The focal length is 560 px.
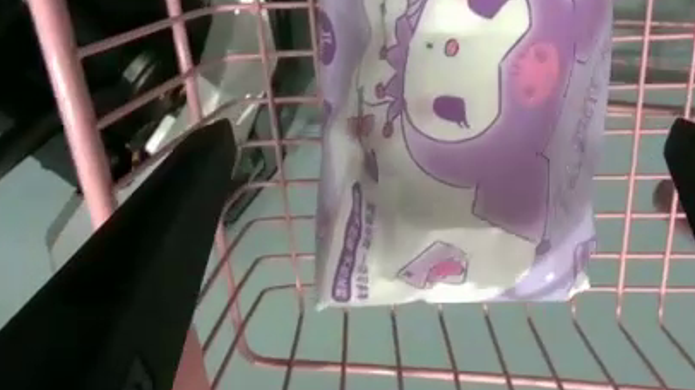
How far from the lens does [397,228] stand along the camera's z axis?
159 millimetres

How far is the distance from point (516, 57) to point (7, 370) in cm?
11.6

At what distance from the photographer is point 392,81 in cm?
14.6

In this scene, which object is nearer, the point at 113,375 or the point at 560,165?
the point at 113,375

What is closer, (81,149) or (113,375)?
(113,375)

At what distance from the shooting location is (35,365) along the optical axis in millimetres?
74

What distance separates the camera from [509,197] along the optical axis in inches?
5.95

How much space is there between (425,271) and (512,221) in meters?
0.030

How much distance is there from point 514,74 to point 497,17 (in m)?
0.015

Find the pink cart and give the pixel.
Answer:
[38, 23]

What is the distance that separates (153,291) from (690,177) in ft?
0.361

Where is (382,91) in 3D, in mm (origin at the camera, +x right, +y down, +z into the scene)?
(10, -28, 149)

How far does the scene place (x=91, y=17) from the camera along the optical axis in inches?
28.83

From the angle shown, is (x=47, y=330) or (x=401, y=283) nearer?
(x=47, y=330)

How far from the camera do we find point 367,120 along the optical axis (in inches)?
6.22

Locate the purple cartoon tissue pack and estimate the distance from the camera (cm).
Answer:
(456, 74), 13.6 cm

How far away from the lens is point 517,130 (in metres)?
0.142

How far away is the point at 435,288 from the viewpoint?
0.572ft

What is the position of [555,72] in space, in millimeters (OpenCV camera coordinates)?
(54, -31, 139)
